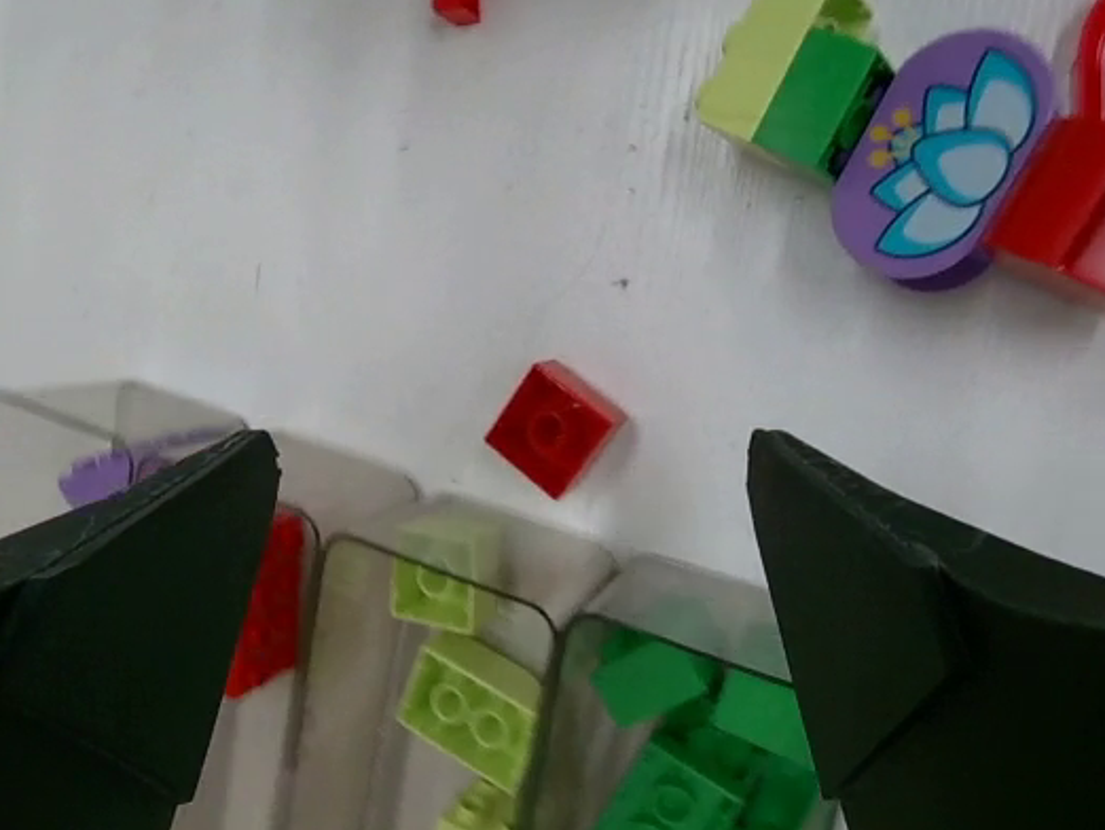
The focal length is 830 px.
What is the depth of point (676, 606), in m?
0.237
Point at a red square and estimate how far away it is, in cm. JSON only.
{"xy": [557, 422], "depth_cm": 26.1}
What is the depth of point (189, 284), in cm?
33.9
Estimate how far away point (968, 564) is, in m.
0.084
